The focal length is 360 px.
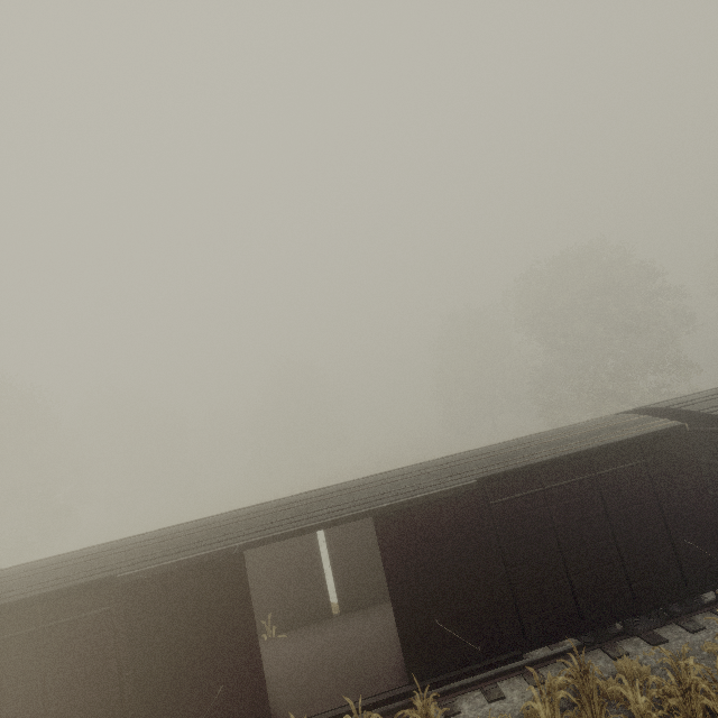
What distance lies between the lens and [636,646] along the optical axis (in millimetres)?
8500

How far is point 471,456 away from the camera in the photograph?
941 centimetres

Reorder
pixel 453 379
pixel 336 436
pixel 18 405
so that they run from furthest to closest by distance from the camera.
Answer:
pixel 336 436, pixel 453 379, pixel 18 405

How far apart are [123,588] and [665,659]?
1096cm

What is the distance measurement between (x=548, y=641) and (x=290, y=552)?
22.1 feet

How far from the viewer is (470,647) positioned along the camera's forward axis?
748cm

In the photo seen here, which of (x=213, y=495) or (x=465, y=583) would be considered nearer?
(x=465, y=583)

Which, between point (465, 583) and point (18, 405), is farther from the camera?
point (18, 405)

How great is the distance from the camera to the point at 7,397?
101 ft

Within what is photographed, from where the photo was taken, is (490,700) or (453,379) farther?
(453,379)

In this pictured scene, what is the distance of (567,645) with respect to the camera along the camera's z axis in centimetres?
871

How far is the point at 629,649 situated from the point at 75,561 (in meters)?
13.0

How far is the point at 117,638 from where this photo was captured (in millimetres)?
6949

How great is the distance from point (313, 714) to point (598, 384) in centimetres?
3118

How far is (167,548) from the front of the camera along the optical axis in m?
7.77

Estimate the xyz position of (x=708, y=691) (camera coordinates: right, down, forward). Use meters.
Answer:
(6.40, 6.10, 6.58)

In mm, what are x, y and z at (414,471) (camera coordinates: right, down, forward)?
(1422, 2888, 9195)

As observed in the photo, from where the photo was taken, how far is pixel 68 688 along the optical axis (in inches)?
267

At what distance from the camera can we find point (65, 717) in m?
6.69

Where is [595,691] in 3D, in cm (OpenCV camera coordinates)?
(457, 644, 695)

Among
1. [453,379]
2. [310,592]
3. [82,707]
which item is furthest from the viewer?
[453,379]
